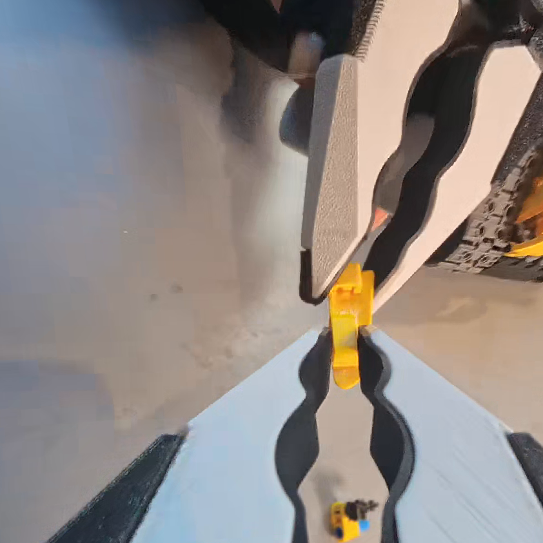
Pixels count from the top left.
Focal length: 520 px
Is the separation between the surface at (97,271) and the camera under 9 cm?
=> no
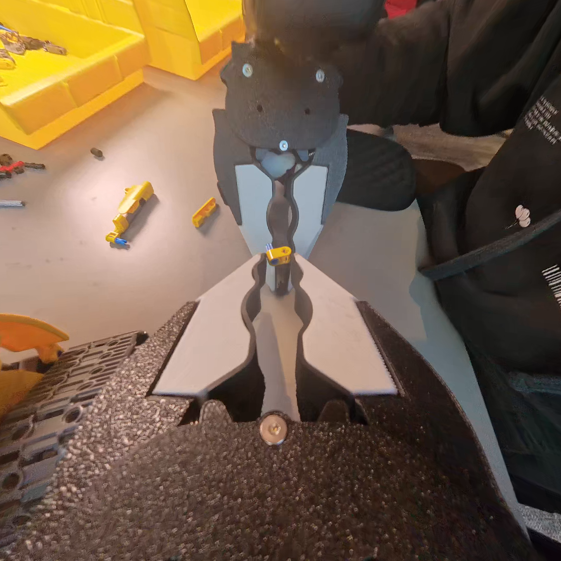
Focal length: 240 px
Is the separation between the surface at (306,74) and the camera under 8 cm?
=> no
